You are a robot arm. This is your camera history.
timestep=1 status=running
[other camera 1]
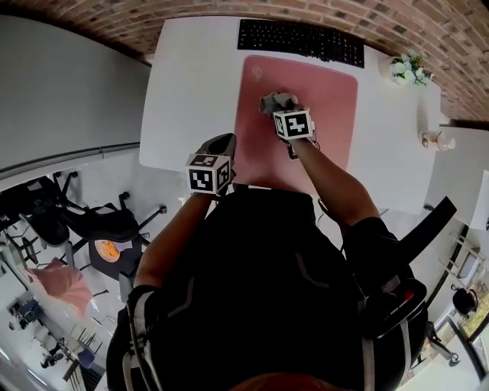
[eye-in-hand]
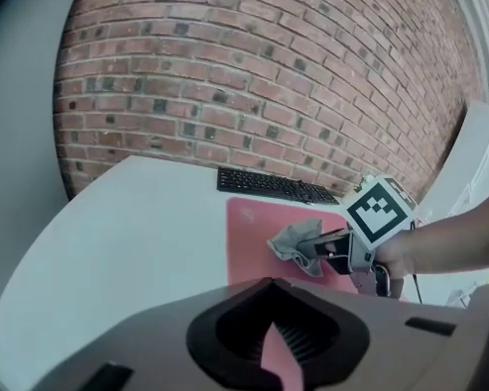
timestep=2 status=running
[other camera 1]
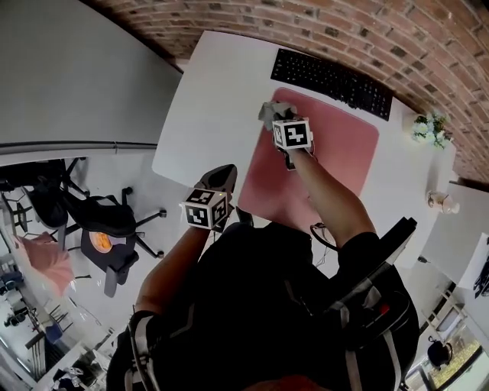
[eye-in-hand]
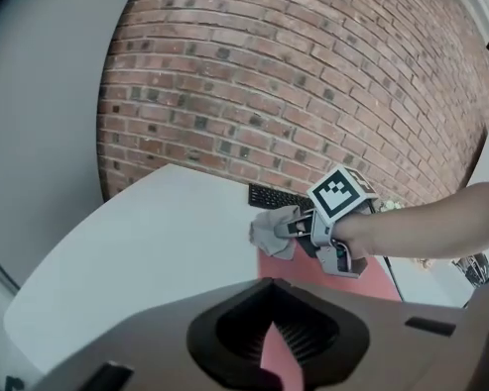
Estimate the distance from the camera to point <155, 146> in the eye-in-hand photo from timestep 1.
0.461 meters.
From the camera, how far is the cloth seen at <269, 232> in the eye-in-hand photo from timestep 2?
0.302 meters.
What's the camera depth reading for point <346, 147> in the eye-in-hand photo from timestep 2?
0.474 meters.
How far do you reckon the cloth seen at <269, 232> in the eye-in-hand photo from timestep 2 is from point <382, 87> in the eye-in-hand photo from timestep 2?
0.667 meters.
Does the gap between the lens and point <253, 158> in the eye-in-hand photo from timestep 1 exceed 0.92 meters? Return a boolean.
False
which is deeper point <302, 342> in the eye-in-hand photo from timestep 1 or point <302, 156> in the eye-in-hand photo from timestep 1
Point <302, 156> in the eye-in-hand photo from timestep 1.
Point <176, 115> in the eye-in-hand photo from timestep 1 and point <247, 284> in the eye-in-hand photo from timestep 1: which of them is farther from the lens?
Point <176, 115> in the eye-in-hand photo from timestep 1.
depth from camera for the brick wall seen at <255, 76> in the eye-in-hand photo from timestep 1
0.381 meters.
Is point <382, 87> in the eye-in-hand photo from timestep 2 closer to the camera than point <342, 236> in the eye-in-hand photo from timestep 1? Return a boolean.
False
